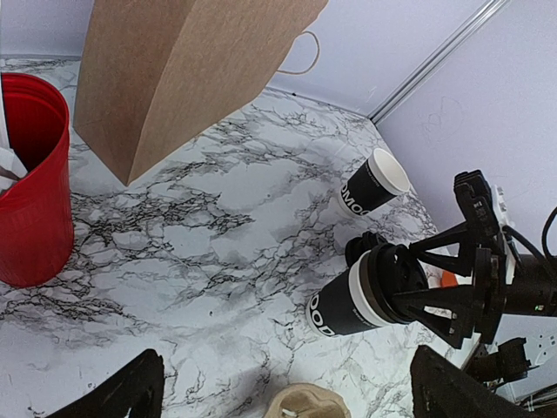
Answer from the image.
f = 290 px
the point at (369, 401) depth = 13.0 in
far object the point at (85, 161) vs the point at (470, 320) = The point at (85, 161)
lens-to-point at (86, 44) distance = 8.4 in
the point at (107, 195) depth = 11.4 in
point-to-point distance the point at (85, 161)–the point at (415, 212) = 27.4 in
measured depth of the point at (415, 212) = 27.2 in
